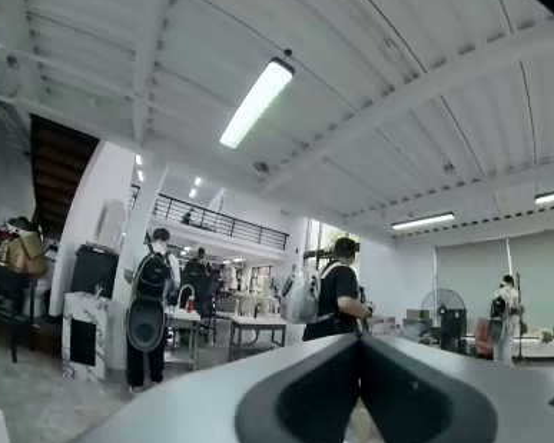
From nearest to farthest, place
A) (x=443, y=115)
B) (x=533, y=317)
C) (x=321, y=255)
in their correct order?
(x=443, y=115) < (x=533, y=317) < (x=321, y=255)

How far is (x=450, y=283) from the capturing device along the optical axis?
11.617ft

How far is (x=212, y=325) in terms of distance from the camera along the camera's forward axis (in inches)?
139.23

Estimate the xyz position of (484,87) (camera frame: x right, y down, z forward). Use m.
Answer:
(1.583, -1.185, 1.067)

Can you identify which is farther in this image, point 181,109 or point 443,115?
point 181,109

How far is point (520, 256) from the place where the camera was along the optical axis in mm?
2373

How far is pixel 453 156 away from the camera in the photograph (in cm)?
190.7

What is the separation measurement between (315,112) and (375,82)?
2.192ft

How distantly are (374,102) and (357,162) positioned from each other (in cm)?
99.1

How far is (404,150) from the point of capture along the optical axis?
2.128m

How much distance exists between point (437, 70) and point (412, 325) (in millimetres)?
4371

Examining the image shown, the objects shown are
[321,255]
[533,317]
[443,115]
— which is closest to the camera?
[443,115]

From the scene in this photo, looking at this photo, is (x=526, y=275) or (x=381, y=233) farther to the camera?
(x=381, y=233)

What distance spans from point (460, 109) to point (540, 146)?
1251mm

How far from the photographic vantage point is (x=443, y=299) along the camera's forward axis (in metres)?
3.013

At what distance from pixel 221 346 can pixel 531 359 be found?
5115 millimetres

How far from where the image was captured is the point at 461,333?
2.694 metres

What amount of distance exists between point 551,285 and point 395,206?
11.435 feet

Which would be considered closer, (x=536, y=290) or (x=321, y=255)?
(x=536, y=290)

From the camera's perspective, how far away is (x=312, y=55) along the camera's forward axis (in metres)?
1.457

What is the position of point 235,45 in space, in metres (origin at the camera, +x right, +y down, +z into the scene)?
(-0.423, -1.382, 1.531)

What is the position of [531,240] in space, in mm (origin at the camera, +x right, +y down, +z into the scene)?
(4728, 336, 2220)

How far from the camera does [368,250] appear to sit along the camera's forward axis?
5.607m
